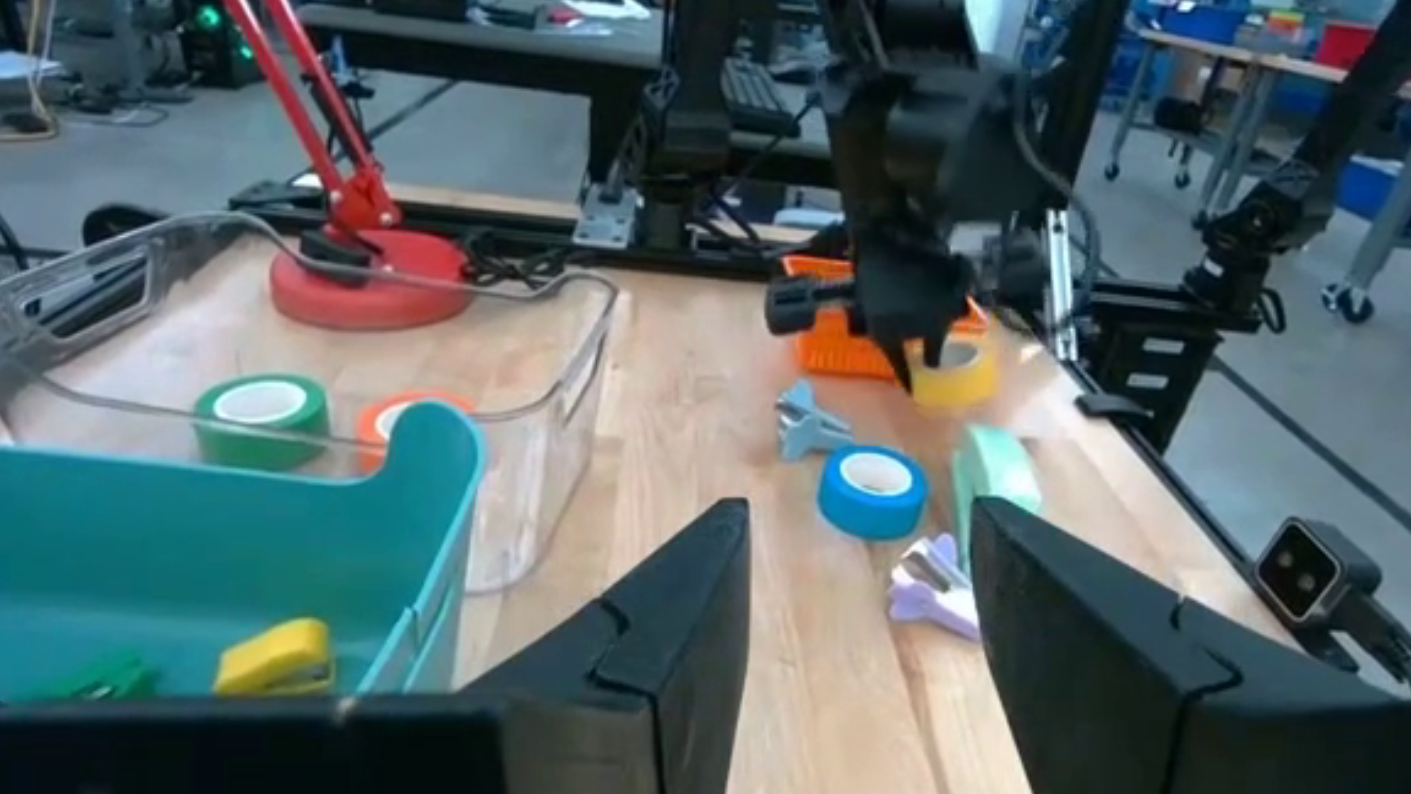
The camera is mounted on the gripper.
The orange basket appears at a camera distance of 61.8 cm.
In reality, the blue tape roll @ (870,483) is 6.2 cm wide.
